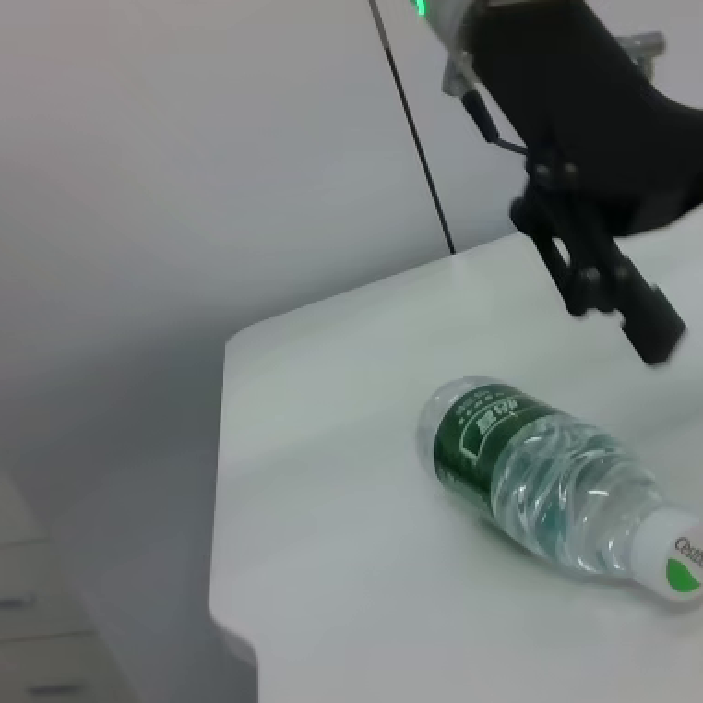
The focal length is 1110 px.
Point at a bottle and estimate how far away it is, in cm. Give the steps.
Location: (565, 491)
Edge pixels: (527, 553), (611, 436)
Apparent size = sqrt((611 - 527)^2 + (553 - 436)^2) = 144 px
Real size ≈ 6.1 cm
Depth = focal length * real size / apparent size = 1110 * 6.1 / 144 = 47.0 cm
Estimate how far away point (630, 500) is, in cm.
42.8
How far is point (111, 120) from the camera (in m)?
0.815
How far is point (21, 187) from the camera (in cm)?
82.1
